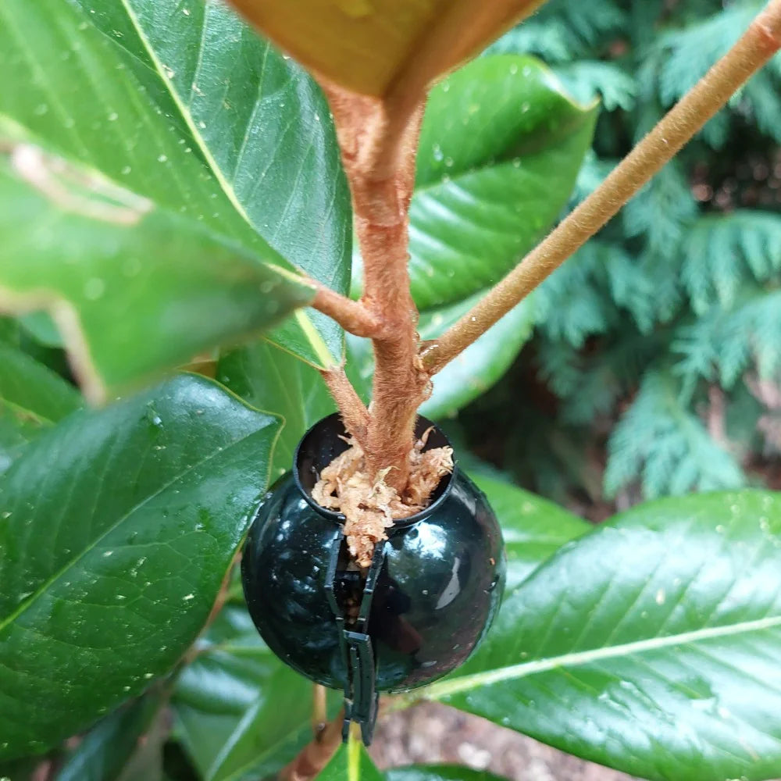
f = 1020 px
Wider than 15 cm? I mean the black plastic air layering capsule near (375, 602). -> no
